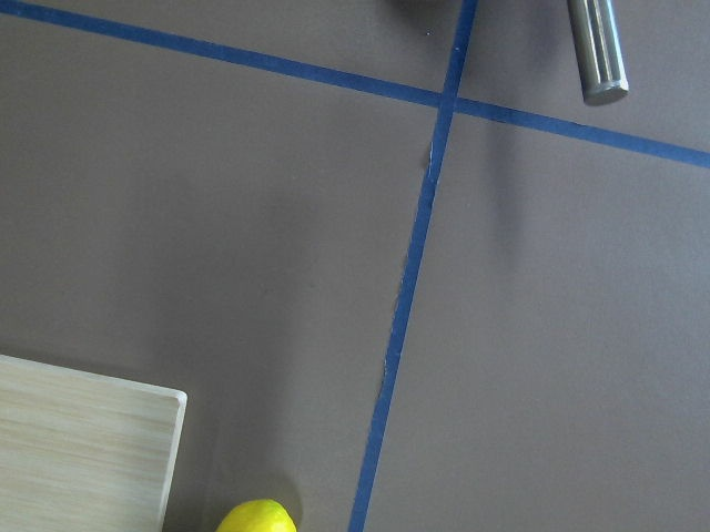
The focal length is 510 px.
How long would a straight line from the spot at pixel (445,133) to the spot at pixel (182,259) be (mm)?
197 millimetres.
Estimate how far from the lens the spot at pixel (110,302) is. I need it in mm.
343 millimetres.
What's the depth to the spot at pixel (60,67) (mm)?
341 millimetres.
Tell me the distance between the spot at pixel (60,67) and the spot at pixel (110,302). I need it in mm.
160 millimetres.
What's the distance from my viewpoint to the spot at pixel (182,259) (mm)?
344 millimetres.
